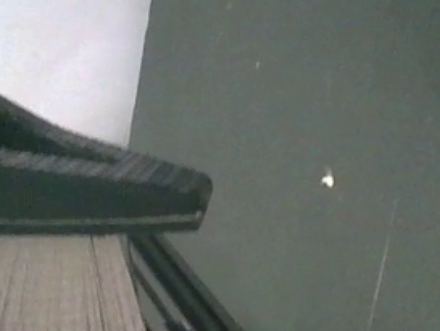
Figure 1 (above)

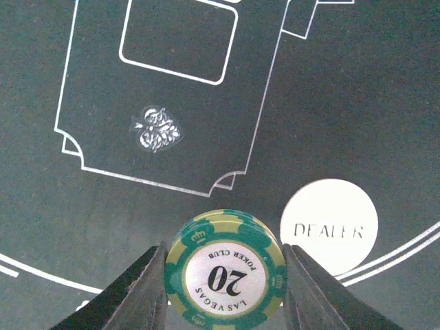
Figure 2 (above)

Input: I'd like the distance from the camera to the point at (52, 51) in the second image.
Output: 11.2 cm.
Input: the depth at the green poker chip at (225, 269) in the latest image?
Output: 8.2 cm.
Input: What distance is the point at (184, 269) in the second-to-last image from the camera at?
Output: 43.6 cm.
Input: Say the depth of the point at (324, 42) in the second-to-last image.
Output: 30.8 cm.
